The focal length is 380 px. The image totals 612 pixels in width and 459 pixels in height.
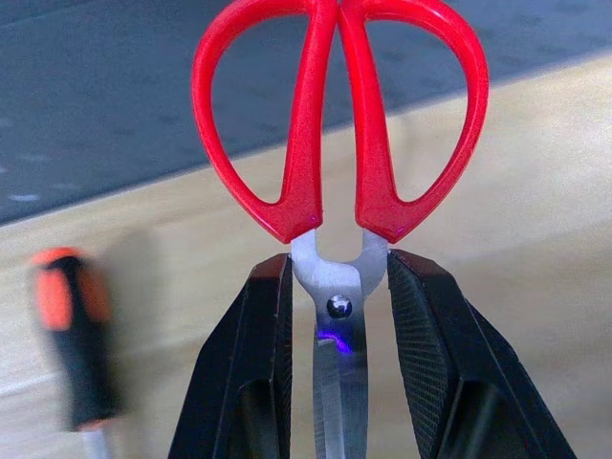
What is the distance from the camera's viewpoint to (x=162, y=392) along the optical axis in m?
0.159

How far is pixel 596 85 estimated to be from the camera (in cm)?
20.8

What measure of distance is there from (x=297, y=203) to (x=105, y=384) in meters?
0.130

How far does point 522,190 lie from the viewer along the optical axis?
0.182 metres

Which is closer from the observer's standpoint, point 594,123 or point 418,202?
point 418,202

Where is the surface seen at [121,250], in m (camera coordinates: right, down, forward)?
(-0.096, 0.010, 0.197)

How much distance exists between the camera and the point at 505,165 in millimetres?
190

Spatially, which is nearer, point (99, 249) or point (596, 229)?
point (596, 229)

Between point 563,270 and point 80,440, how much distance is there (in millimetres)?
217

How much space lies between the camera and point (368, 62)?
101mm

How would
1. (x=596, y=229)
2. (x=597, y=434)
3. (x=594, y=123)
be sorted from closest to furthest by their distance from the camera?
(x=597, y=434), (x=596, y=229), (x=594, y=123)

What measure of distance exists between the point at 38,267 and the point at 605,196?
0.275 m

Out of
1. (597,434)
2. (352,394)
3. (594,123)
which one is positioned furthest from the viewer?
(594,123)

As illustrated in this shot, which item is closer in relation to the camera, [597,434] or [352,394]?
[352,394]

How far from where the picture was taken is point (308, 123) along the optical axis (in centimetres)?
9.8

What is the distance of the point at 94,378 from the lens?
0.162m

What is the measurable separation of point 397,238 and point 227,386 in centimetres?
5.7

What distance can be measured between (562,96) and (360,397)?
21.3 cm

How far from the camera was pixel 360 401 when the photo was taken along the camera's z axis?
87 mm

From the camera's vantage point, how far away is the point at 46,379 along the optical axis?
167 millimetres

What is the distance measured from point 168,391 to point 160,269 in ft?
0.195

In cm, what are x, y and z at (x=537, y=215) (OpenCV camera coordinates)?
(11.0, -0.7, 17.4)

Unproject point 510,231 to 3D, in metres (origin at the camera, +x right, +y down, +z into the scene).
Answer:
(0.095, 0.001, 0.172)
